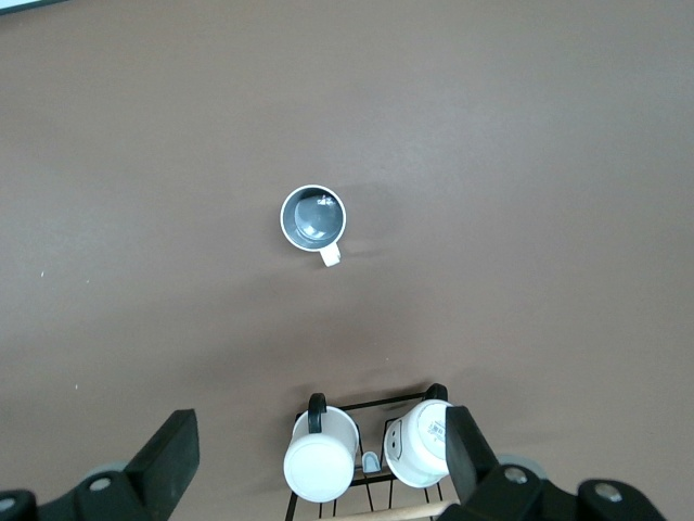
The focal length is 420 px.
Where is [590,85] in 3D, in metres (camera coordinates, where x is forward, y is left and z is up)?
(0.584, -0.338, 0.249)

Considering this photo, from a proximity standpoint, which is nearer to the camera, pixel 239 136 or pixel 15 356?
pixel 239 136

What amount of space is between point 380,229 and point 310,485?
35.3 centimetres

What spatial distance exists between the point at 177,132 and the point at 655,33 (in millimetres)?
683

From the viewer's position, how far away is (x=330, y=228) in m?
0.607

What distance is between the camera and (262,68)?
0.592 metres

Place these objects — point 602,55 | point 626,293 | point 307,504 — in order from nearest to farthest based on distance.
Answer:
point 602,55 → point 626,293 → point 307,504

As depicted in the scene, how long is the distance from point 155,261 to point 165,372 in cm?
17.9

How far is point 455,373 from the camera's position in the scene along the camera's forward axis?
649mm

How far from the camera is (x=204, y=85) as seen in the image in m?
0.597

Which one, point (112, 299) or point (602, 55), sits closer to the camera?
point (602, 55)

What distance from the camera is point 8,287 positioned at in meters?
0.647

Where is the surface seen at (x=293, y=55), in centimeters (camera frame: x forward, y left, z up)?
(58.8, 7.9, 29.1)

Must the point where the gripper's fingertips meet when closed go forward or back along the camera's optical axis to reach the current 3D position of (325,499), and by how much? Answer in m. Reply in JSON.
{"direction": "forward", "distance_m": 0.352}

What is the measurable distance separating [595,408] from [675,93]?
47.5cm

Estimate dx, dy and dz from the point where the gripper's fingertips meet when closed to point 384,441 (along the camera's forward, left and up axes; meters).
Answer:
(0.438, -0.061, -0.198)

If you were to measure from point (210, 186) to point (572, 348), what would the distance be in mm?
598

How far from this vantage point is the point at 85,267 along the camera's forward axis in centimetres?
64.0

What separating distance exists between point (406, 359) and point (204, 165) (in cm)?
42.0

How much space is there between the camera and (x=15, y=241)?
637 mm

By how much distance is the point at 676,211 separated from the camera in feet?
1.986

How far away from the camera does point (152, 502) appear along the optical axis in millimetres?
116

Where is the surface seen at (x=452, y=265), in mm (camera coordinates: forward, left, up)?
(625, -153, -5)

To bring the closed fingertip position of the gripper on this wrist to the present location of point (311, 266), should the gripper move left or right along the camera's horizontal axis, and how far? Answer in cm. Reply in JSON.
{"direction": "left", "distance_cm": 4.6}

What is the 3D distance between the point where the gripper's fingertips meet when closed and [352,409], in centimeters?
52.6

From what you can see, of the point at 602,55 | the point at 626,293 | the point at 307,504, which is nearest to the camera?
the point at 602,55

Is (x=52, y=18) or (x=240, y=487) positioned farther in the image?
(x=240, y=487)
